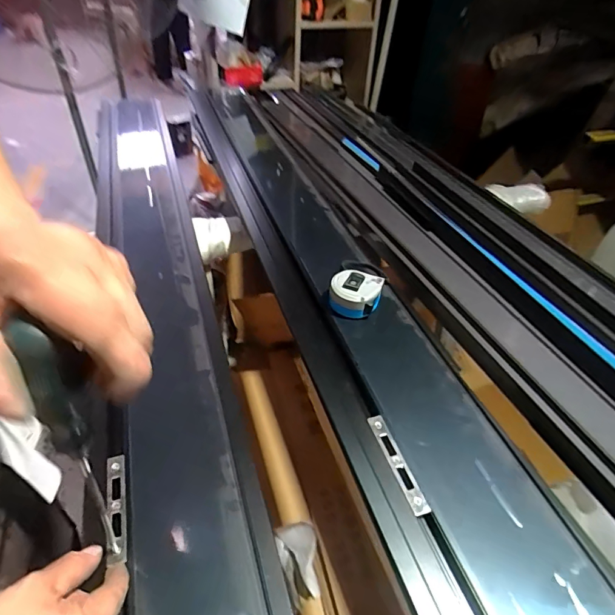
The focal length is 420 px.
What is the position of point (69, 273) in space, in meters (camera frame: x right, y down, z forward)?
(-0.103, -0.015, 0.183)

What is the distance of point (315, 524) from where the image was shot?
3.703ft

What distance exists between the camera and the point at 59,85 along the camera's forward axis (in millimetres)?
1743

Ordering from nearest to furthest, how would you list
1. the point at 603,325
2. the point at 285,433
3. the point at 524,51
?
the point at 603,325, the point at 285,433, the point at 524,51

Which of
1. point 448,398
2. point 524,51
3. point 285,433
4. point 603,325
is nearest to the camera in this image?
point 448,398

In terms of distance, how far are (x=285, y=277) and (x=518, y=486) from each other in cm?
39.6

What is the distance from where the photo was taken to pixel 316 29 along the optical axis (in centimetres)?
148.8

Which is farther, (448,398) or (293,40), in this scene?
(293,40)

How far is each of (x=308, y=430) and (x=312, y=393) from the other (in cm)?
11.7

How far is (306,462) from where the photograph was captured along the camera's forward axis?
1244mm

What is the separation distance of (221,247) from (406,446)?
0.512 meters

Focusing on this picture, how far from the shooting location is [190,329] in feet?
1.950

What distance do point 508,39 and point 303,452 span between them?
2.011 m

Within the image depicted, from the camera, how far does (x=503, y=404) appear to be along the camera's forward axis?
1.787ft

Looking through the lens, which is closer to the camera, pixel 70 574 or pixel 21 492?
pixel 70 574

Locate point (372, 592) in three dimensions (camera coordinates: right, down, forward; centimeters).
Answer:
(15.4, 68.0, 100.6)

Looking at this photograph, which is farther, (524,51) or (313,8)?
(524,51)

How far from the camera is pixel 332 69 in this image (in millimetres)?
1673

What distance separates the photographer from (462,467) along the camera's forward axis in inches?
16.69

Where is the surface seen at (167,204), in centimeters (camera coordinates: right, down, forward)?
(-28.3, -20.9, 85.2)

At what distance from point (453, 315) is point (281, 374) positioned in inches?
35.91

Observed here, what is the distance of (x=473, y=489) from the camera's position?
40.9 cm

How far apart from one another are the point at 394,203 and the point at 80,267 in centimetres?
77.2
